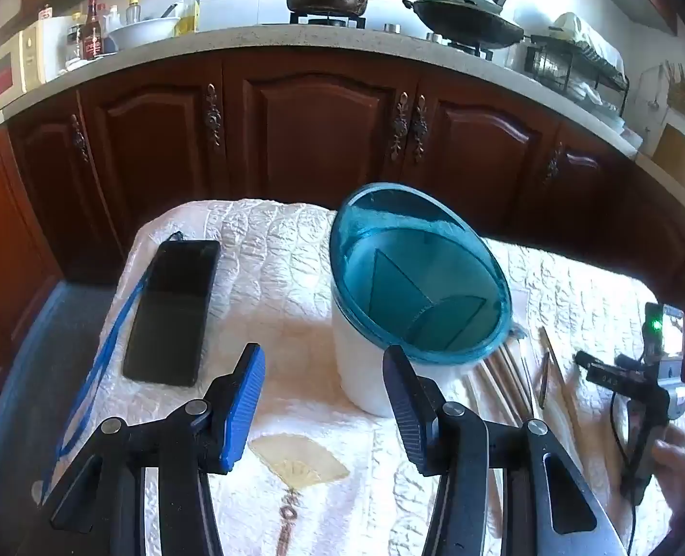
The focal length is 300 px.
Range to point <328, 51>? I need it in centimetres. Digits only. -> 44.8
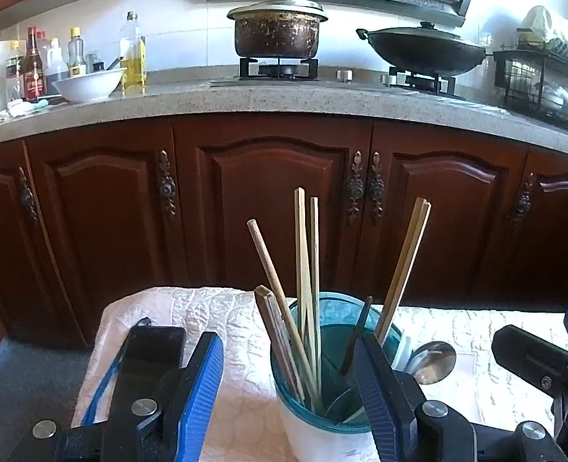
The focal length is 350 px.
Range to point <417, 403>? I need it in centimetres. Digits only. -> 8.1
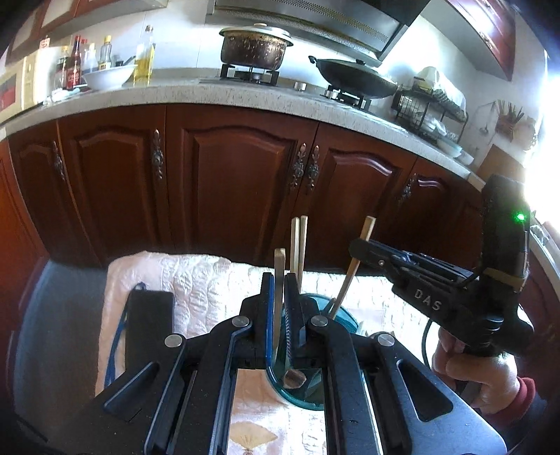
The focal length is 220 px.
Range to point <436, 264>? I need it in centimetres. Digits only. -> 16.0
